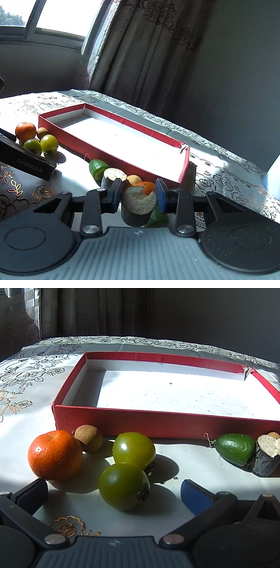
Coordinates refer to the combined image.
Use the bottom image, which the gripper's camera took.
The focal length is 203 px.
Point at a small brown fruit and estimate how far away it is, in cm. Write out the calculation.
Position in the image: (89, 438)
Edge pixels: (81, 425), (97, 450)
Size in the image = √((97 - 81)² + (450 - 425)²) = 30 px
True size ≈ 2.6 cm
Distance from the camera = focal length · true size / size in the image = 203 · 2.6 / 30 = 17.6 cm
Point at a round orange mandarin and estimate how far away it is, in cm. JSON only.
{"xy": [55, 459], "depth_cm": 13.9}
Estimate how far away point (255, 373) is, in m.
0.301
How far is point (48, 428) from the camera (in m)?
0.212
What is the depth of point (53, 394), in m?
0.276
